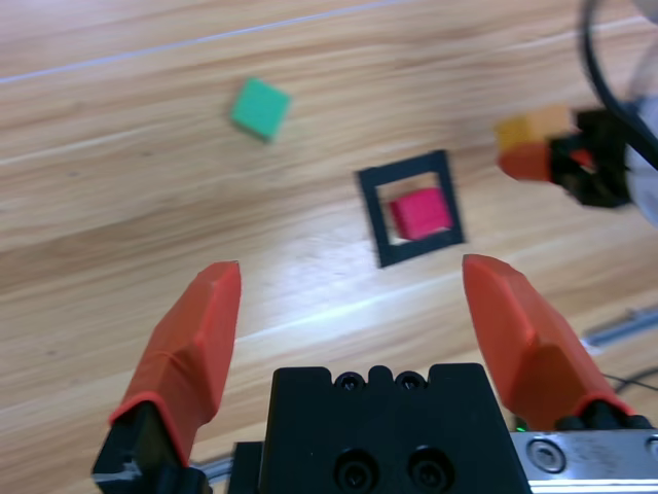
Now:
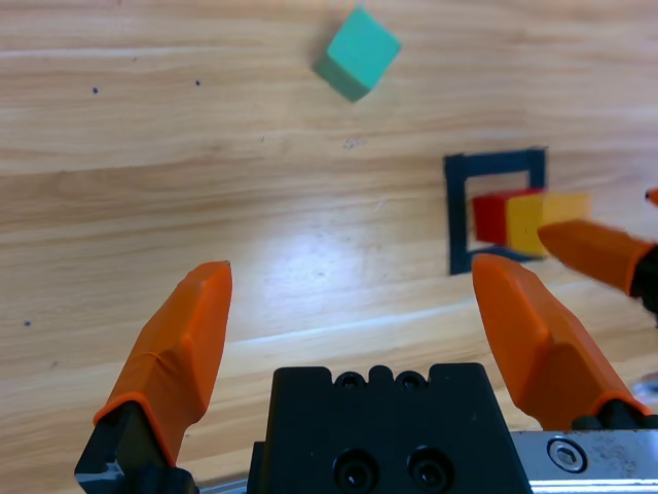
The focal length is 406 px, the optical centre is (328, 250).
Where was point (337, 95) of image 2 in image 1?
[256, 141]
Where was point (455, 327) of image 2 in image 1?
[393, 311]
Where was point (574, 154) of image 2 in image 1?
[472, 150]
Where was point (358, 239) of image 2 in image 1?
[294, 251]
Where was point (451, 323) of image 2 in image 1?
[389, 308]
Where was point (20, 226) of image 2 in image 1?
[34, 282]
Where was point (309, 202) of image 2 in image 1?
[249, 228]
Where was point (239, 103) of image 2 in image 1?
[180, 163]
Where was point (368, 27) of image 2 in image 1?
[261, 90]
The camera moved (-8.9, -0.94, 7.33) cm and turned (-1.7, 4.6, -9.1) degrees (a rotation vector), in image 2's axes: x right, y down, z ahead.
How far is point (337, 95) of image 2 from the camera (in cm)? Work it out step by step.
Match in image 1: (256, 141)
Lens distortion: small
Corrected for the turn = (256, 141) rotated by (1.7, -4.6, 9.1) degrees = (241, 113)
Disparity in x = 241 - 337 = -96 px
Pixels from centre = 241 - 328 = -87 px
Depth = (focal length × move right - pixels from centre × move ahead) / disparity = (406 × (-8.9) - (-87) × 7.33) / (-96) = (-3613.4 - (-637.71)) / (-96) = -2975.69 / (-96) = 31.0 cm
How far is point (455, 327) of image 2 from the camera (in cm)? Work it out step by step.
Match in image 1: (393, 311)
Lens distortion: small
Corrected for the turn = (393, 311) rotated by (1.7, -4.6, 9.1) degrees = (351, 305)
Disparity in x = 351 - 455 = -104 px
Pixels from centre = 351 - 328 = 23 px
Depth = (focal length × move right - pixels from centre × move ahead) / disparity = (406 × (-8.9) - 23 × 7.33) / (-104) = (-3613.4 - 168.59) / (-104) = -3781.99 / (-104) = 36.4 cm
